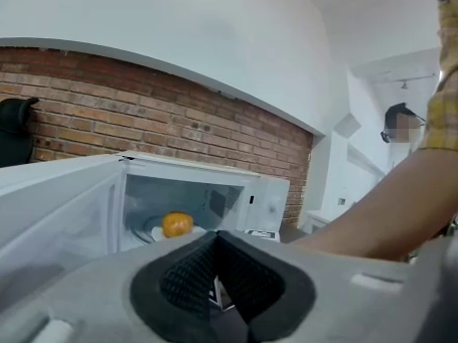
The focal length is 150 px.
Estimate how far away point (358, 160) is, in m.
1.727
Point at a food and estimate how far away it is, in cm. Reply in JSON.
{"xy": [176, 225], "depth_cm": 34.4}
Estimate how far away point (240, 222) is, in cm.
39.4
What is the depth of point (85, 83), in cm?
54.5
